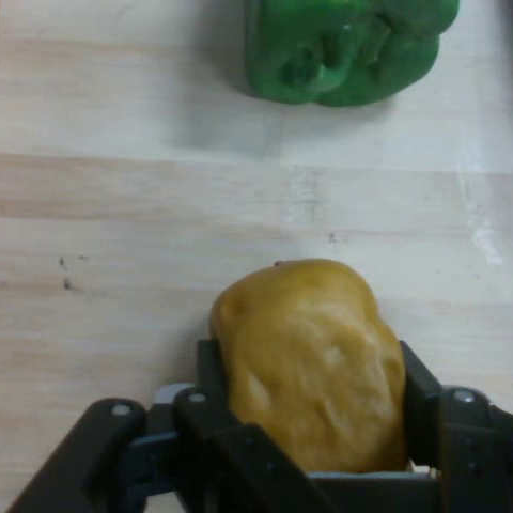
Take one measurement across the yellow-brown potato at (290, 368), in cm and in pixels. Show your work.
Physical size ≈ 4.3 cm
Endpoints: (227, 373), (403, 361)
Size in the image = √((403 − 227)² + (373 − 361)²) = 176 px
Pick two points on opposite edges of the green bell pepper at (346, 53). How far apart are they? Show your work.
Physical size ≈ 6.3 cm
Endpoints: (245, 53), (436, 53)
Size in the image = 436 − 245 = 191 px
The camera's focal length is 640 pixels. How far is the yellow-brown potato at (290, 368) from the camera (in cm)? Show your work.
Distance from the camera = focal length × physical size / size in the image = 640 × 4.3 / 176 = 15.6 cm
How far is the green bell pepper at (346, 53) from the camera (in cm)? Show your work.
Distance from the camera = focal length × physical size / size in the image = 640 × 6.3 / 191 = 21.1 cm
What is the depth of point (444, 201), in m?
0.236
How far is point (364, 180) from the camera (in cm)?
23.8
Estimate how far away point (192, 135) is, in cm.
24.2
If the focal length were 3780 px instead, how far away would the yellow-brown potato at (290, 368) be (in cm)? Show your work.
Distance from the camera = focal length × physical size / size in the image = 3780 × 4.3 / 176 = 92.4 cm
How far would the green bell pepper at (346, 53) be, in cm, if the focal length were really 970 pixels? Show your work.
Distance from the camera = focal length × physical size / size in the image = 970 × 6.3 / 191 = 32.0 cm
